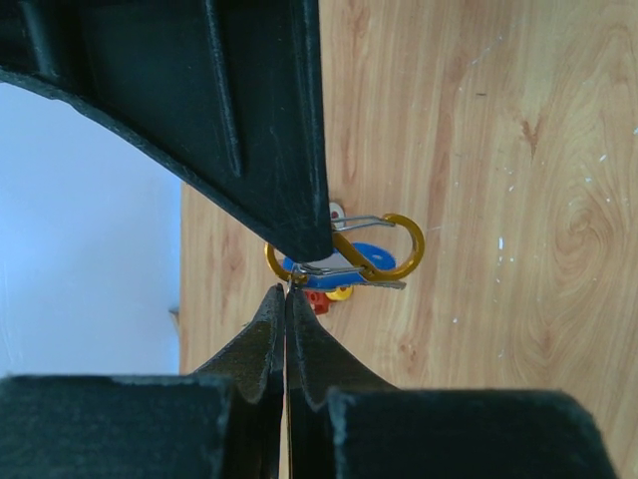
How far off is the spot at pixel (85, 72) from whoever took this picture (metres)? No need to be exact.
Its depth is about 0.10 m.

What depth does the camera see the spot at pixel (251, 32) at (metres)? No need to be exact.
0.10 m from the camera.

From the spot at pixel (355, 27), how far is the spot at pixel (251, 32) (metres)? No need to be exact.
Around 0.32 m, point to point.

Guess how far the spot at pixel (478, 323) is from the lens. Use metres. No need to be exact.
That's 0.33 m.

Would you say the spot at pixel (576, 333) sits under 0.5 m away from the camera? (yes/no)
yes

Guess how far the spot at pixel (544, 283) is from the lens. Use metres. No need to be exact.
0.29 m.

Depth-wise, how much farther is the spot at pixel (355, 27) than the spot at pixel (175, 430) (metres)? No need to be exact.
by 0.36 m

